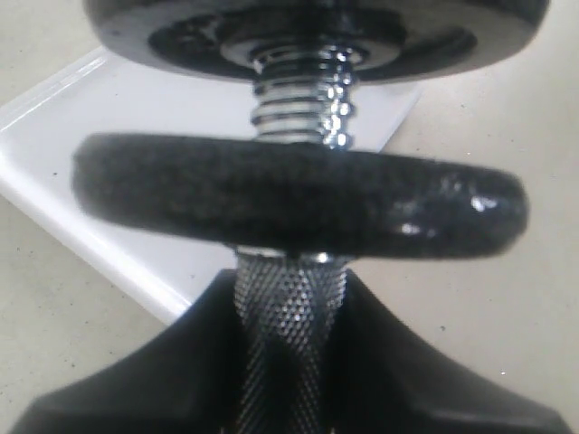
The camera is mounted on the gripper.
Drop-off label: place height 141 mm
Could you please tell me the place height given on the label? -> 141 mm
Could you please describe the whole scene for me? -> A metal bar with a textured grip and a threaded section stands close to the camera, with two black, rounded disk-like pieces around it. Behind it, a white, flat tray-like object with a raised edge rests on a pale, speckled surface. Dark, blurry shapes are visible along the bottom edge, likely parts of the gripper.
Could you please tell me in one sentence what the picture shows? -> The picture shows a close view of what looks like a dumbbell bar with a threaded end and black round pieces, in front of a white tray-like object on a pale surface.
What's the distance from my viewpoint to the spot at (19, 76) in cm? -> Close to 32.0 cm.
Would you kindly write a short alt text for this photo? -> Close-up of a textured metal bar with black disk-like pieces above a white tray-like object.
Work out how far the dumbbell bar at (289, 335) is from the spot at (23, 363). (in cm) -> Roughly 19.1 cm in a straight line.
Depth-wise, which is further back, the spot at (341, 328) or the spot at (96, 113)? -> The spot at (96, 113) is deeper.
